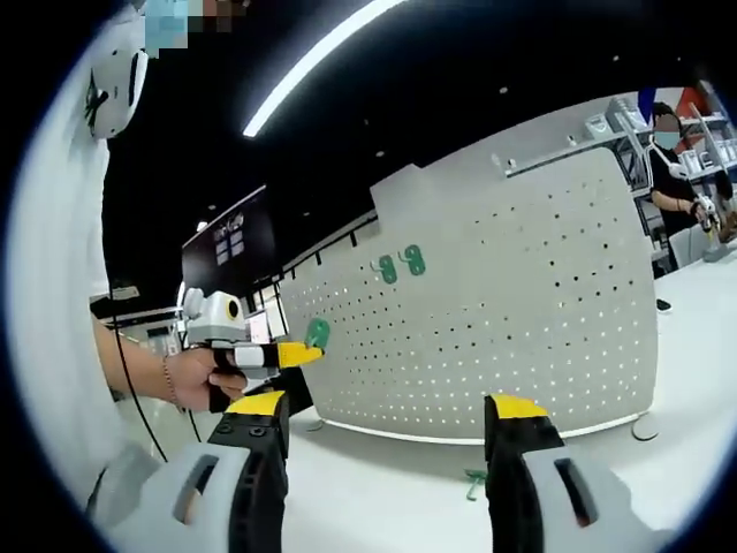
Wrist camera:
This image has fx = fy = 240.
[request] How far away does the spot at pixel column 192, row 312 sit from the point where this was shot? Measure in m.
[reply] 0.233 m
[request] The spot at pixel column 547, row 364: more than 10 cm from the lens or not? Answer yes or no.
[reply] Yes
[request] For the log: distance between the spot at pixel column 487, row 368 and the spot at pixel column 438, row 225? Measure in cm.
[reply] 21.1 cm
